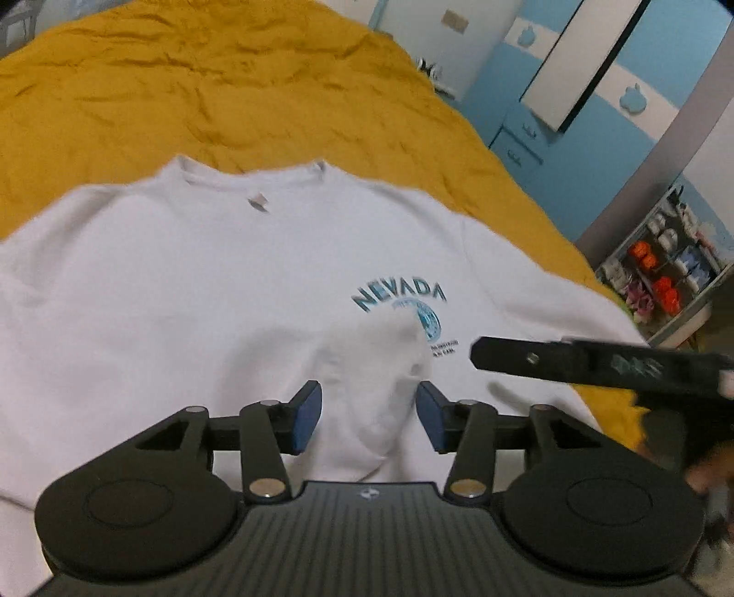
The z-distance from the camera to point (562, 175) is 54.3 inches.
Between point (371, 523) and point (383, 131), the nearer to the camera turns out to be point (371, 523).
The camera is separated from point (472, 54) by 64.1 inches.
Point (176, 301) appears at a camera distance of 8.3 inches.
